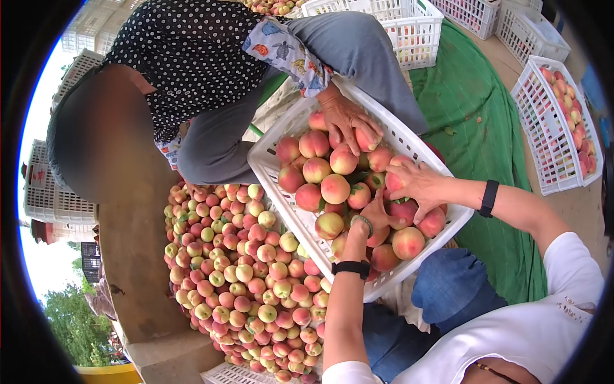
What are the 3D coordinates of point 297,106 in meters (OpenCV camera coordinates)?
(-0.056, -0.231, 0.498)

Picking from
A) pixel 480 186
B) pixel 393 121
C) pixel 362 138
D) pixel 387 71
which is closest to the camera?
pixel 480 186

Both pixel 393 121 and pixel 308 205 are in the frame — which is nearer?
pixel 393 121

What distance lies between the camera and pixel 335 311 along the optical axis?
26.5 cm

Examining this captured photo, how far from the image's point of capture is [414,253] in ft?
1.23

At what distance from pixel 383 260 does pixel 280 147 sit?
1.342 feet

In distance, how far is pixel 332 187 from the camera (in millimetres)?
463

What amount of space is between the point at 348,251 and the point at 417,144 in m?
0.27

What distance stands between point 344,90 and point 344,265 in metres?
0.44

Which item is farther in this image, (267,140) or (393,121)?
(267,140)

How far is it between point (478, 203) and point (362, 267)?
0.761 feet

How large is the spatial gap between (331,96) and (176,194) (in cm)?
98.8

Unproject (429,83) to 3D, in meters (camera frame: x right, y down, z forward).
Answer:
(0.486, -0.476, 0.664)

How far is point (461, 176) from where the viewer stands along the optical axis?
0.59 metres

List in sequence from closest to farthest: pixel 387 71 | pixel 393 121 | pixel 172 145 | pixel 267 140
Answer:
pixel 387 71, pixel 393 121, pixel 267 140, pixel 172 145

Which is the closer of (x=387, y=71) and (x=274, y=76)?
(x=387, y=71)

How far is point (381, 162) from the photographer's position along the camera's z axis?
1.639 feet

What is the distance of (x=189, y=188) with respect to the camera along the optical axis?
82.7 cm

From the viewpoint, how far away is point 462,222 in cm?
32.4

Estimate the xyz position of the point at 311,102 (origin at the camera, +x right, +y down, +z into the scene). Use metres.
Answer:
(-0.019, -0.251, 0.509)

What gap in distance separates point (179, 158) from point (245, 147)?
20.0 centimetres

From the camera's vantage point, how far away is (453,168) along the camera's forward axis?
602 millimetres

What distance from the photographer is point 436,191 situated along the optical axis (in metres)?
0.31
